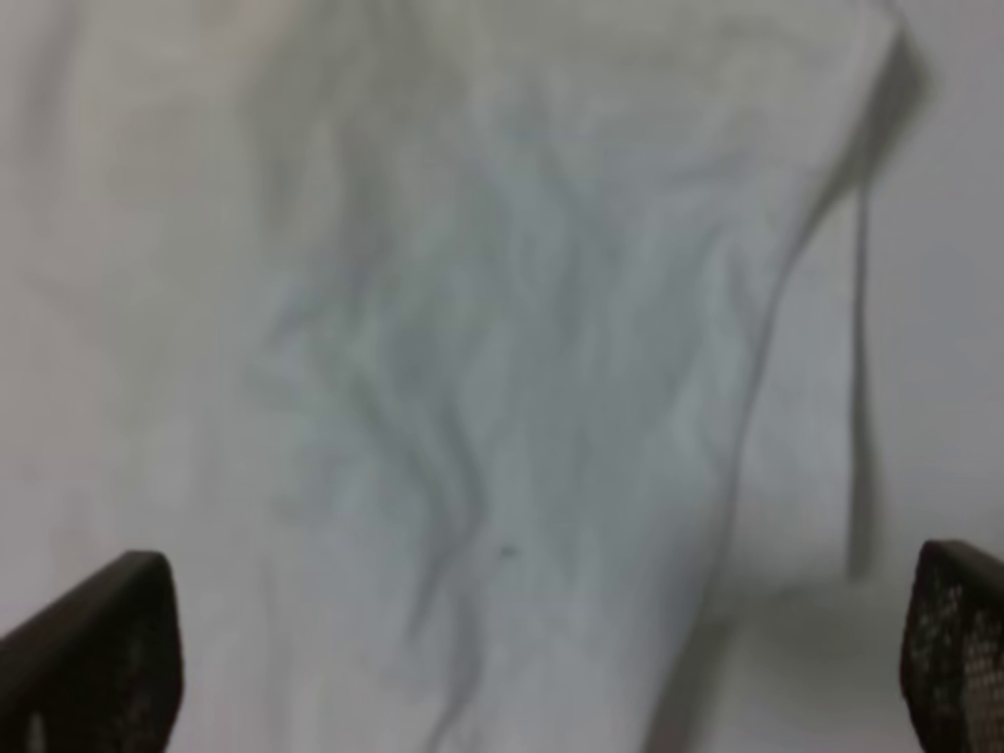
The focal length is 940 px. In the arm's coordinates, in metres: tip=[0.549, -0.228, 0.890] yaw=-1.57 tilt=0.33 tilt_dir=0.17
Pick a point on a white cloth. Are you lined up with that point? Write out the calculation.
White cloth: at (507, 254)
Where the gripper would land: (544, 454)
Gap right in the picture ≈ -0.011 m
Gap up in the picture ≈ 0.057 m
Picture right, in the arm's axes = (cos(yaw), sin(yaw)) = (cos(-1.57), sin(-1.57)) = (0.001, -1.000)
Picture up, in the arm's axes = (-sin(yaw), cos(yaw)) = (1.000, 0.001)
Move = gap right × picture right + gap up × picture up = -0.011 × (0.001, -1.000) + 0.057 × (1.000, 0.001) = (0.057, 0.011) m
Goal = tip + move = (0.549, -0.228) + (0.057, 0.011) = (0.606, -0.217) m
Length of the move = √(0.057² + 0.011²) = 0.058 m
Lined up (within 0.02 m)? 0.058 ≥ 0.02, so no
